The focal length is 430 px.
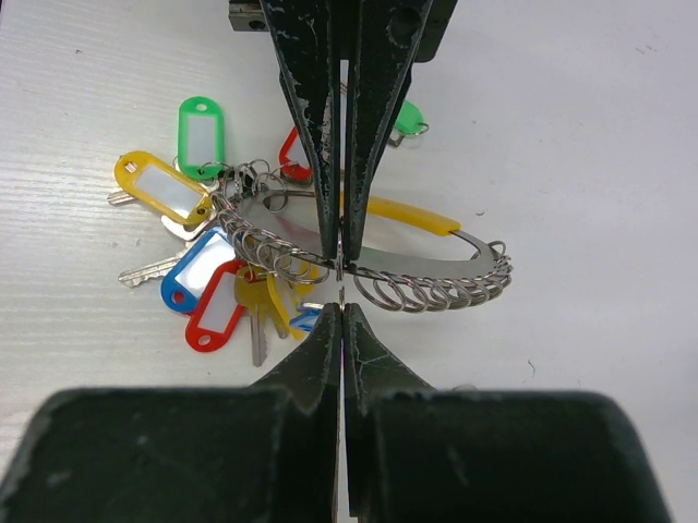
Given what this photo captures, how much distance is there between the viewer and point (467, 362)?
25.9cm

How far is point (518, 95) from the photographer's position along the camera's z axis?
12.11 inches

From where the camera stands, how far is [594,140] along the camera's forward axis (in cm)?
32.9

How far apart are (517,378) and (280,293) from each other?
0.545 ft

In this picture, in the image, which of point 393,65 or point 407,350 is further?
point 407,350

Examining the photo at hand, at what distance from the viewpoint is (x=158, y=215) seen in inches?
8.31

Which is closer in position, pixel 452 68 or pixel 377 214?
pixel 377 214

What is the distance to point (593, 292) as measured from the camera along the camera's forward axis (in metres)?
0.304

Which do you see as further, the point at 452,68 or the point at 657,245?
the point at 657,245

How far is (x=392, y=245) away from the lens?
0.255 meters

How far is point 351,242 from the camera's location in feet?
0.487

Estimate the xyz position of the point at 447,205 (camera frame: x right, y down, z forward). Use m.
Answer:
(0.063, -0.037, 0.272)

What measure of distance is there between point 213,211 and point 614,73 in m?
0.345

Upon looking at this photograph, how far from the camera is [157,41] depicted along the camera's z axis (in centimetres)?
22.4

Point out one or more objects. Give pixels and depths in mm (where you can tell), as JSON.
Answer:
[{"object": "keys", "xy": [206, 290], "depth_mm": 203}, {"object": "keyring", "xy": [435, 265]}]

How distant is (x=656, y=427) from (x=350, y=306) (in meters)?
0.297

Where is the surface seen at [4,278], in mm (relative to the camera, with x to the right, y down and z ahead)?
(-151, 7, 185)

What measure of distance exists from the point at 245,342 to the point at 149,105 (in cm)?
13.2
